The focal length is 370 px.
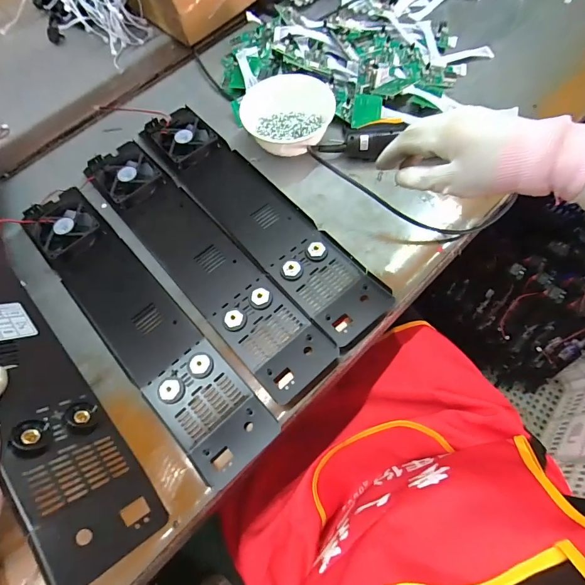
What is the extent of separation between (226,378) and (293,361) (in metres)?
0.082

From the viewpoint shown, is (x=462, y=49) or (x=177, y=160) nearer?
(x=177, y=160)

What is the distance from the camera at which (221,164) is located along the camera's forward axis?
596 mm

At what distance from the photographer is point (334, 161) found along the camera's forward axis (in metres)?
0.595

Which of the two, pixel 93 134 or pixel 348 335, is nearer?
pixel 348 335

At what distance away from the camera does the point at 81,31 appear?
783mm

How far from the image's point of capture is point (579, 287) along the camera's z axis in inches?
29.15

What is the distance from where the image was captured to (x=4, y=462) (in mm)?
297

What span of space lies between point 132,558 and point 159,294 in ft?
0.963

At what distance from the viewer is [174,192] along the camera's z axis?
0.570 m

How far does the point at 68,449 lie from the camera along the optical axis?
333mm

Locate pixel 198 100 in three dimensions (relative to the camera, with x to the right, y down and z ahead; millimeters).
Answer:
(-169, -344, 668)

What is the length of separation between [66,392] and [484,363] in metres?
1.127

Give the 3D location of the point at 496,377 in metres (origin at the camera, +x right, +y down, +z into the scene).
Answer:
(0.628, 0.262, 1.149)

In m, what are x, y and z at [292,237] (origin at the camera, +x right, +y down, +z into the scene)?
(0.000, -0.077, 0.522)

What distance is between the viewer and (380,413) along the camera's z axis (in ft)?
1.751

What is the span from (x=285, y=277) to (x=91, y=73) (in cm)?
61.6

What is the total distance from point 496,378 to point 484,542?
1.035 metres

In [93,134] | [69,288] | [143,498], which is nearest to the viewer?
[143,498]

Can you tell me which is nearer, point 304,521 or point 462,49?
point 304,521

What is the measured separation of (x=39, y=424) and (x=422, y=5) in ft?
3.089

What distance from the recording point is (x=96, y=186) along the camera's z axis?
0.583 m

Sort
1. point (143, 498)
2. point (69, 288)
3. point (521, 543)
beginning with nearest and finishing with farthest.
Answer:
point (521, 543) → point (143, 498) → point (69, 288)
